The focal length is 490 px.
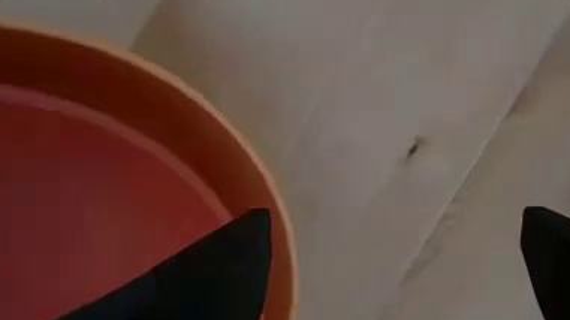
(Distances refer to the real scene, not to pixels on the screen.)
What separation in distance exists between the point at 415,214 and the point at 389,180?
0.025 metres

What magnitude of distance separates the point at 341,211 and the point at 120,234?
9.6 centimetres

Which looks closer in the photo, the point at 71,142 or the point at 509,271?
the point at 71,142

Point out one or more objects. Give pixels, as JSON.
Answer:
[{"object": "orange bowl", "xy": [190, 118]}, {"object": "red bowl", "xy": [3, 216]}]

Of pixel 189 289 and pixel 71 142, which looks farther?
pixel 71 142

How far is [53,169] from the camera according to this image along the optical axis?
0.568 ft

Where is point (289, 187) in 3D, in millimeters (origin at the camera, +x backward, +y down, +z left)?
(-217, 12, -3)

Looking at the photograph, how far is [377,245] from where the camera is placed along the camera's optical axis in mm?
237

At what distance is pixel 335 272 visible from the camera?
0.234m

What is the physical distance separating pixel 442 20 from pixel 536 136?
0.088 m

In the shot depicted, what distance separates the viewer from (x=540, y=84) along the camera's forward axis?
9.32 inches

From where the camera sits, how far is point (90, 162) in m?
0.174

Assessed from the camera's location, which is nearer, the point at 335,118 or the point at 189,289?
the point at 189,289

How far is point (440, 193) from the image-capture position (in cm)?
23.8

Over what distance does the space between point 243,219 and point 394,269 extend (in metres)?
0.164

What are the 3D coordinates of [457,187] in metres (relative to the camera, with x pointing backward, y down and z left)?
(-0.240, 0.014, -0.089)

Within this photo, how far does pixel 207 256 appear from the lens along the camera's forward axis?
8.1cm

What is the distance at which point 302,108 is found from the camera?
0.685ft
